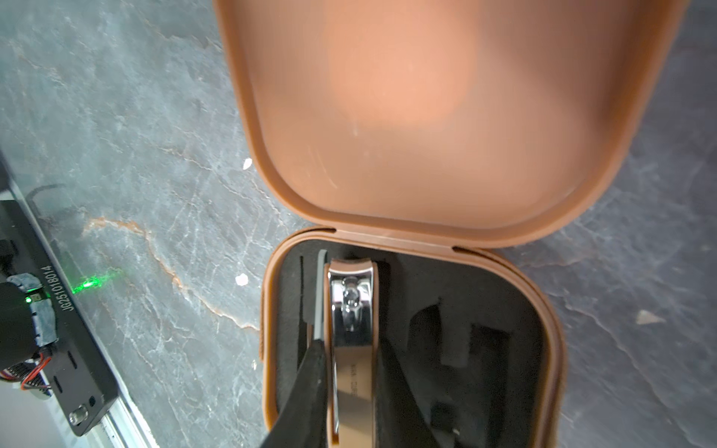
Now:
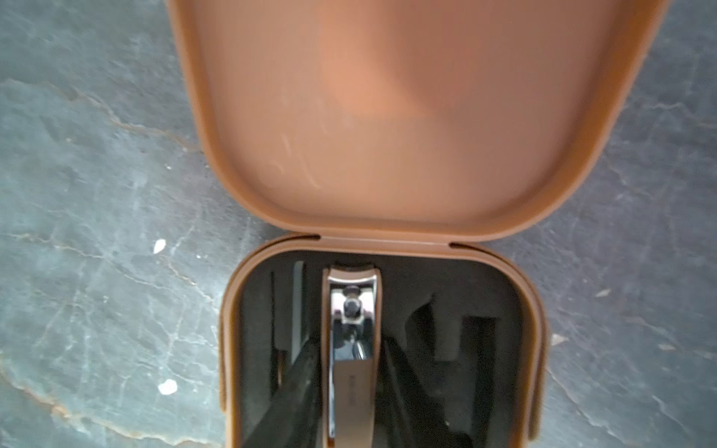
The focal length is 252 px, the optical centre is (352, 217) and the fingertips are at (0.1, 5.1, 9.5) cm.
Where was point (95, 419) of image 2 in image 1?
[195, 293]
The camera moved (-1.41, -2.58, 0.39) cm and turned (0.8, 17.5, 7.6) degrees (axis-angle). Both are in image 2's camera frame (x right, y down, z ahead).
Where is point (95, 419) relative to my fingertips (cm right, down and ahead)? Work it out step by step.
Same point in image 1: (195, 293)
Lens distortion: small, but non-square pixels can throw off triangulation
Depth by eye ≈ 11.5 cm
Right of the camera ≈ -11.8 cm
Down from the camera ≈ 8.6 cm
From the fingertips = (right, down, depth) − fingertips = (-11.8, 8.6, 11.5) − (0.1, 5.1, 9.5) = (-11.9, 3.5, 2.0) cm
Between the fingers? no
